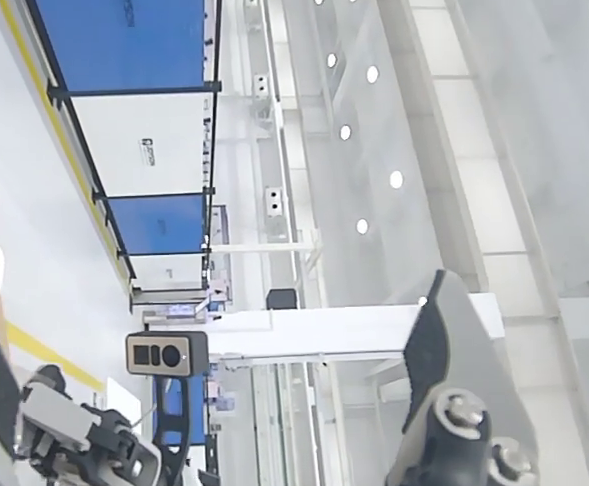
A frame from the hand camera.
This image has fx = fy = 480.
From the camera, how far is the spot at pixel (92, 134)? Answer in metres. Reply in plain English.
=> Estimated at 3.35 m.
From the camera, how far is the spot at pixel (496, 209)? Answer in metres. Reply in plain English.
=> Estimated at 5.25 m.
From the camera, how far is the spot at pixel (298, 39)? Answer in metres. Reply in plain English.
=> Estimated at 7.84 m.
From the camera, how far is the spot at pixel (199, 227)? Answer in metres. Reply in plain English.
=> Estimated at 4.93 m.
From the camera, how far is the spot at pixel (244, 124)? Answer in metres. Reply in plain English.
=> Estimated at 7.32 m.
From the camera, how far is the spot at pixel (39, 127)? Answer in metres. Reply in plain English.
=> Estimated at 2.67 m.
